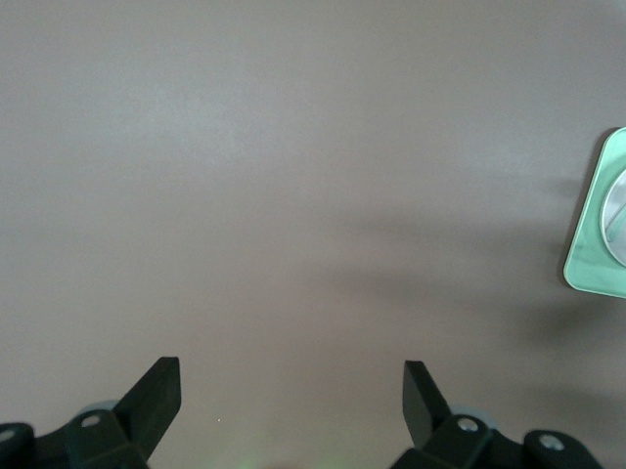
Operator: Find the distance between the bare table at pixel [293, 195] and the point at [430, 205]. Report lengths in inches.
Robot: roughly 8.6 in
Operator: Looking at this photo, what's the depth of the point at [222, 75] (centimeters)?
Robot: roughly 57.2 cm
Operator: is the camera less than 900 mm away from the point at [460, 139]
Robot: yes
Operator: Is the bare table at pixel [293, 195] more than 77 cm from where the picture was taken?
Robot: no
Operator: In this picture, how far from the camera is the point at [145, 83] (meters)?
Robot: roughly 0.574 m
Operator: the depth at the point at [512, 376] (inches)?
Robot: roughly 25.9 in
